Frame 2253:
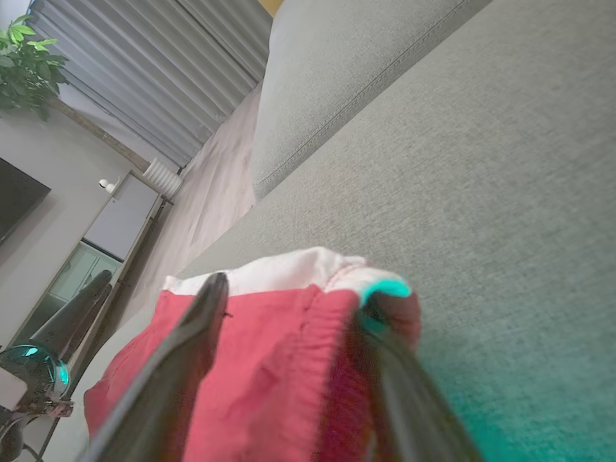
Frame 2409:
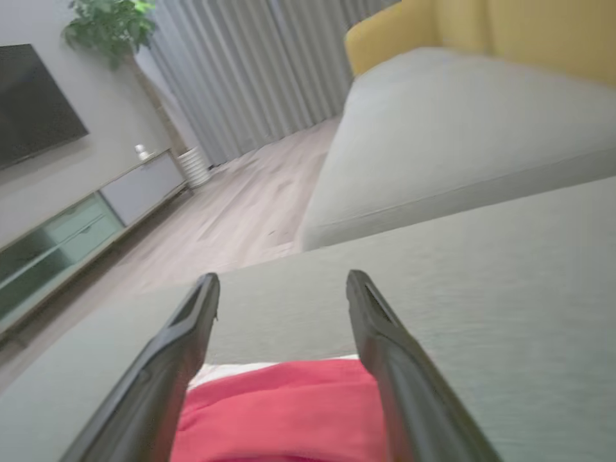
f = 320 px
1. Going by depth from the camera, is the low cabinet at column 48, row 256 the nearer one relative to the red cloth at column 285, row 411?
no
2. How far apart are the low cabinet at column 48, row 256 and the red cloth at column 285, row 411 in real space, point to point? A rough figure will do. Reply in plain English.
The vector from the low cabinet at column 48, row 256 to the red cloth at column 285, row 411 has a length of 2198 millimetres.
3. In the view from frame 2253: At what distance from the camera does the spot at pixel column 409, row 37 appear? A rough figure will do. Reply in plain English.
The camera sees the spot at pixel column 409, row 37 at a depth of 402 millimetres.
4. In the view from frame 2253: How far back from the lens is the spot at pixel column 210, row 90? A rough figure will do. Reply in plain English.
Along the camera's viewing axis, the spot at pixel column 210, row 90 is 3439 millimetres out.
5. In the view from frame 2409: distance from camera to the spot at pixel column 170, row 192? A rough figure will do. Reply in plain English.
The spot at pixel column 170, row 192 appears at a camera distance of 2777 millimetres.
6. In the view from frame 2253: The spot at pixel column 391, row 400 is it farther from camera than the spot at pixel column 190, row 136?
no
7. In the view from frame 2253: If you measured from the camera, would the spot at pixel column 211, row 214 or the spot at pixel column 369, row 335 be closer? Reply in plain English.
Checking the spot at pixel column 211, row 214 against the spot at pixel column 369, row 335, the one with less depth is the spot at pixel column 369, row 335.
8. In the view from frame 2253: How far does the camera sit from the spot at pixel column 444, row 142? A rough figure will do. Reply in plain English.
Along the camera's viewing axis, the spot at pixel column 444, row 142 is 170 millimetres out.
